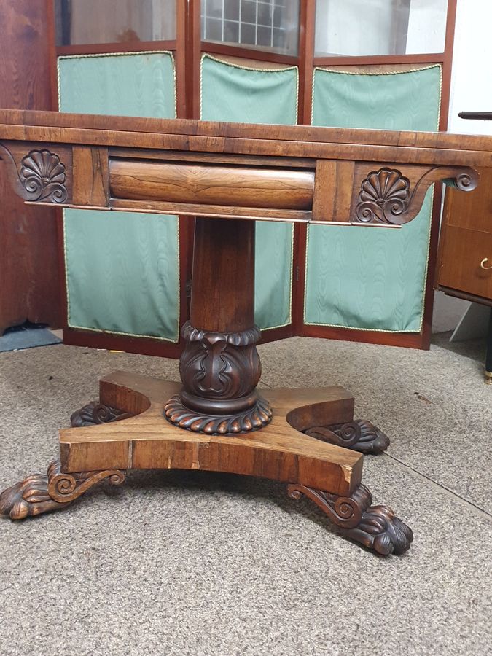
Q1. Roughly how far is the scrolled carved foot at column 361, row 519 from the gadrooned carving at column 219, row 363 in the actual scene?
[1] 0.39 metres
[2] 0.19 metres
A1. 1

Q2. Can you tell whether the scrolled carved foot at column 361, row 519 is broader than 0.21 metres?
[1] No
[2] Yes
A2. 1

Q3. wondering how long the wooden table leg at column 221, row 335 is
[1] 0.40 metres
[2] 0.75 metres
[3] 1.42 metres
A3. 1

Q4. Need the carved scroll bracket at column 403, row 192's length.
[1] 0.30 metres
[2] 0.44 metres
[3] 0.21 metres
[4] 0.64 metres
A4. 3

